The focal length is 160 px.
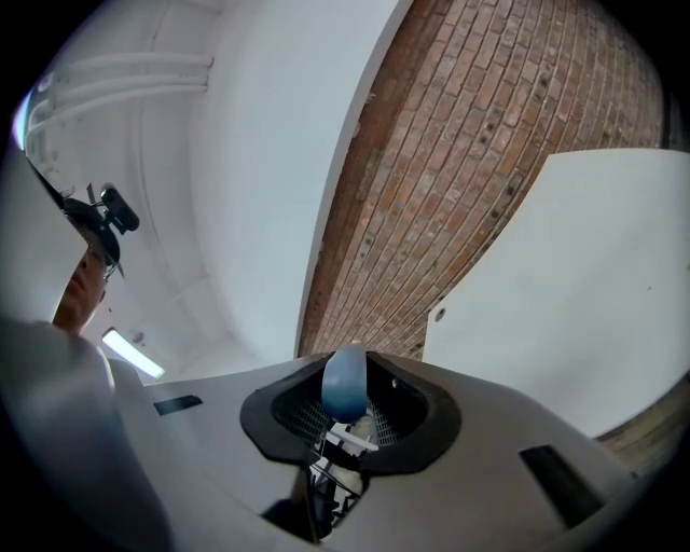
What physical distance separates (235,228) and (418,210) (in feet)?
3.690

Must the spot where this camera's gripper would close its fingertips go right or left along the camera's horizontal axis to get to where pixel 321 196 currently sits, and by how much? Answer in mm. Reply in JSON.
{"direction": "left", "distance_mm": 106}

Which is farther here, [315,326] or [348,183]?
[315,326]

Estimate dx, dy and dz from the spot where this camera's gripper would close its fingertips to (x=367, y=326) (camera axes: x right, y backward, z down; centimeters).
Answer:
(11.4, -92.5, 29.1)

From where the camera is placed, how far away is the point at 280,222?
2.465 ft

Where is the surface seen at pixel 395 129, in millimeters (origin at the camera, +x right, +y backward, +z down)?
(161, -465, -523)

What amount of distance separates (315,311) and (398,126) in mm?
1190

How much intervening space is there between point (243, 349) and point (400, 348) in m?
3.217

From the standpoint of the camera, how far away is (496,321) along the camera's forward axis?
0.293m

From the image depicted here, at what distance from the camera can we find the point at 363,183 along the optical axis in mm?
620

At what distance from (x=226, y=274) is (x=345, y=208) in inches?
55.73

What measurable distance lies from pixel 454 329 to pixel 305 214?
0.712 m

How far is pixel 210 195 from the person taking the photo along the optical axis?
939mm

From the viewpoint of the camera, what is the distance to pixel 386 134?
486 mm

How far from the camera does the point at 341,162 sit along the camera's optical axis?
55.9 cm

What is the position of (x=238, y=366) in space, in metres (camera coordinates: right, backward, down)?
(-2.151, -2.510, 1.776)

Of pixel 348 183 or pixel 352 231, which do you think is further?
pixel 352 231

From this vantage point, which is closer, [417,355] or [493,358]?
[493,358]

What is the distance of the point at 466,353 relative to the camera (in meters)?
0.337

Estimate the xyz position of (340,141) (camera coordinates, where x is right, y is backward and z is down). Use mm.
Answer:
(-37, -474, -460)

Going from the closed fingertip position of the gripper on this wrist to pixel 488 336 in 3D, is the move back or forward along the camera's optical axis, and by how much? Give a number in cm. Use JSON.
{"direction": "forward", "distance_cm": 18.7}

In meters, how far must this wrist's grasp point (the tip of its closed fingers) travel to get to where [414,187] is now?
0.631

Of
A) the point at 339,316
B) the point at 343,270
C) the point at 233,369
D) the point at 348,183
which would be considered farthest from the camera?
the point at 233,369

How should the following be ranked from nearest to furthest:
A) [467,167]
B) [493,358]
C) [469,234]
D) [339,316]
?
[493,358] < [467,167] < [469,234] < [339,316]

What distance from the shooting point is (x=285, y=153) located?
557mm

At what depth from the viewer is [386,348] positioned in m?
1.066

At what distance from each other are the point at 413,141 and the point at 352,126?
22.8 cm
